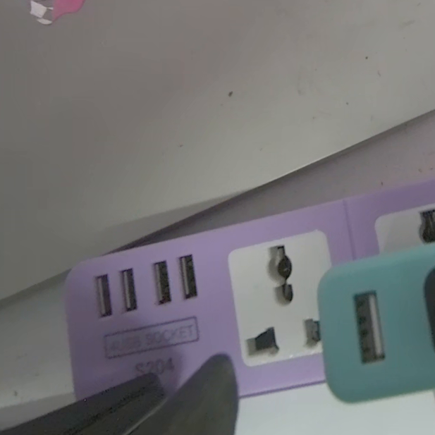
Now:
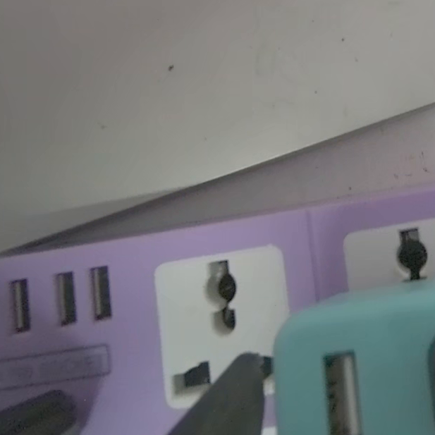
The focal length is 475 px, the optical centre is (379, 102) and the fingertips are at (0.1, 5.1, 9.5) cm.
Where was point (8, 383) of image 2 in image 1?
[123, 350]
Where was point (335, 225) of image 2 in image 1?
[367, 211]
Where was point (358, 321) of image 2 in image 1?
[377, 269]
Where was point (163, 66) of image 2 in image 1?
[223, 94]
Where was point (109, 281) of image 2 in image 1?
[194, 267]
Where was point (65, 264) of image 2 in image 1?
[160, 254]
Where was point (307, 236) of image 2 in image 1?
[345, 221]
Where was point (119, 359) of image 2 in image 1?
[204, 329]
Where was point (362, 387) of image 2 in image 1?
[382, 318]
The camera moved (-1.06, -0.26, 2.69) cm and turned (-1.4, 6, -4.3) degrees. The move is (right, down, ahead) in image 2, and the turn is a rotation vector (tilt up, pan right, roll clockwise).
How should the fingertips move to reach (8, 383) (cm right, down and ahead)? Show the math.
In image 1: (123, 350)
Lens distortion: small
With the camera's turn undone = (123, 350) rotated by (1.4, -6, 4.3) degrees = (39, 329)
Parallax in y = 329 - 383 = -54 px
Pixels from centre = 329 - 102 = 227 px
Depth = (focal length × move down - pixels from centre × move ahead) / parallax = (475 × (-0.26) - 227 × 2.69) / (-54) = (-123.5 - 610.63) / (-54) = -734.13 / (-54) = 13.6 cm
Right of the camera ≈ -10.7 cm
Down from the camera ≈ 7.5 cm
From the fingertips = (right, down, depth) - fingertips = (-10.7, 7.5, 13.6) - (0.1, 5.1, 9.5) = (-10.8, 2.4, 4.1) cm
Would closing now pinch that exact spot? no
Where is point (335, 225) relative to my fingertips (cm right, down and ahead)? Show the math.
In image 1: (367, 211)
Lens distortion: small
With the camera's turn undone = (367, 211) rotated by (1.4, -6, 4.3) degrees = (309, 197)
Parallax in y = 197 - 225 = -28 px
Pixels from centre = 197 - 102 = 95 px
Depth = (focal length × move down - pixels from centre × move ahead) / parallax = (475 × (-0.26) - 95 × 2.69) / (-28) = (-123.5 - 255.55) / (-28) = -379.05 / (-28) = 13.5 cm
Right of the camera ≈ -1.3 cm
Down from the camera ≈ 3.3 cm
From the fingertips = (right, down, depth) - fingertips = (-1.3, 3.3, 13.5) - (0.1, 5.1, 9.5) = (-1.4, -1.8, 4.0) cm
Would closing now pinch that exact spot? no
